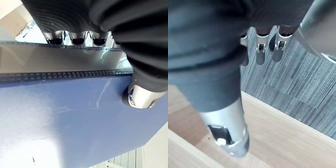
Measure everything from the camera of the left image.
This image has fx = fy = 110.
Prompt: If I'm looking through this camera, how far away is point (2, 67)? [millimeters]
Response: Close to 76 mm.

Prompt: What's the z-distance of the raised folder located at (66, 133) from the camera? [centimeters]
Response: It's about 11.2 cm away.

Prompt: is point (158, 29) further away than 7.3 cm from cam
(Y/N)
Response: N

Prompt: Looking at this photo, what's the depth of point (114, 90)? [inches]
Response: The camera is 3.7 in from point (114, 90).

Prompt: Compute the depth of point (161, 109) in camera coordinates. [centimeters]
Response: Looks like 14.3 cm.

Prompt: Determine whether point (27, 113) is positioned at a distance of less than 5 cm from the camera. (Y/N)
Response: N

